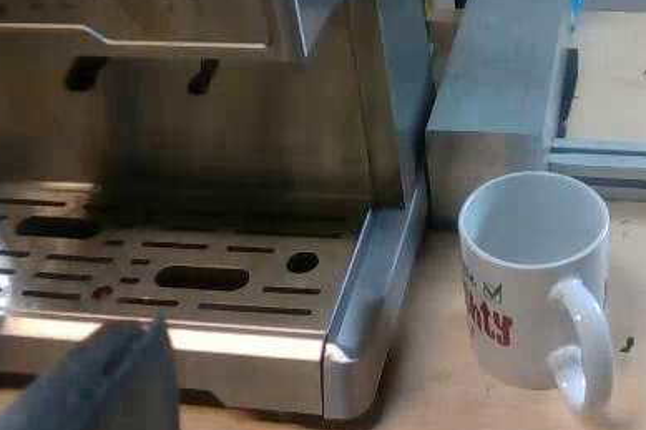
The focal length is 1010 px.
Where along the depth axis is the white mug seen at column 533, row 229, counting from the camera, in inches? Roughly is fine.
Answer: 24 in.
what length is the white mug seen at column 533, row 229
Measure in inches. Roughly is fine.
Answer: 5 in.
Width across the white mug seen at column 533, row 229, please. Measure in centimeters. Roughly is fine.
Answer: 8 cm.
